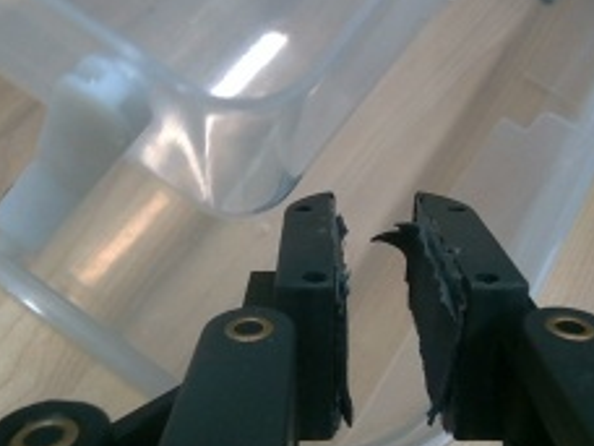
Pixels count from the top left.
Check whether the distance from the camera to the spot at (x=170, y=204) exceeds 0.1m. Yes.
The spot at (x=128, y=191) nearer to the lens than the spot at (x=342, y=24)? Yes.
Where along the depth axis is the spot at (x=42, y=442), counting from the camera? In m, please. No need to be exact. Tell me briefly. About 0.06m from the camera.
The spot at (x=342, y=89) vs the spot at (x=399, y=309): is the first one farther from the camera? Yes.
